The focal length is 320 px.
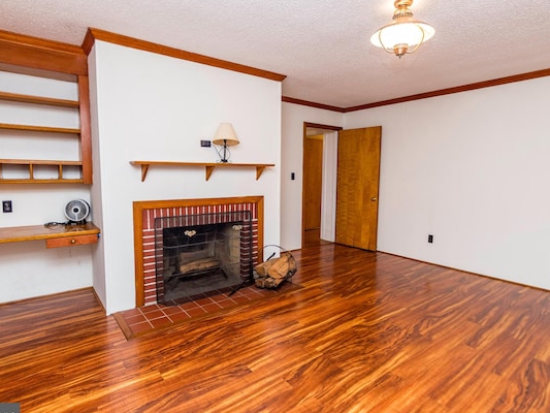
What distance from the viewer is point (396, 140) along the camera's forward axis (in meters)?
4.91

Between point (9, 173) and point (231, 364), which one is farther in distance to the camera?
point (9, 173)

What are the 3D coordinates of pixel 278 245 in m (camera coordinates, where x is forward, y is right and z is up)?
(4.02, 0.04, -0.49)

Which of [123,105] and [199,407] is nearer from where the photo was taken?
[199,407]

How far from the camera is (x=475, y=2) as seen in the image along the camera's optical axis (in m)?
2.12

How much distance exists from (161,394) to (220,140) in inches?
88.4

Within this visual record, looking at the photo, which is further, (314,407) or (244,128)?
(244,128)

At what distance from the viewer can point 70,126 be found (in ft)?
10.6

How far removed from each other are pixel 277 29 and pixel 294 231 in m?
3.30

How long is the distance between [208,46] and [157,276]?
2.21 meters

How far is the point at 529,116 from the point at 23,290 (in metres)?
5.70

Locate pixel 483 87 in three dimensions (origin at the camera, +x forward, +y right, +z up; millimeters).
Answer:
(3908, 2585, 1478)

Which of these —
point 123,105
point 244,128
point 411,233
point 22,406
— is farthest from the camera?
point 411,233

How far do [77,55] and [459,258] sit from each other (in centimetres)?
497

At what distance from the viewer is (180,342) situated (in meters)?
2.44

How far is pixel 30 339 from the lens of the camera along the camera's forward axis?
2.48 m

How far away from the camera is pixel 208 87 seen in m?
3.25

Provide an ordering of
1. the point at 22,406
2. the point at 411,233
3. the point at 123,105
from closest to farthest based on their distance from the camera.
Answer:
the point at 22,406 → the point at 123,105 → the point at 411,233

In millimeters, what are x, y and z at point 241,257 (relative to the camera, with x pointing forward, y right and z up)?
(3727, -384, -597)

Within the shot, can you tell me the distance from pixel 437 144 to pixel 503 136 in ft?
2.59

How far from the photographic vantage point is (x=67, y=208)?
318 centimetres

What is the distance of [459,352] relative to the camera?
7.63 ft

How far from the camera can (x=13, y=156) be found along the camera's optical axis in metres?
3.01
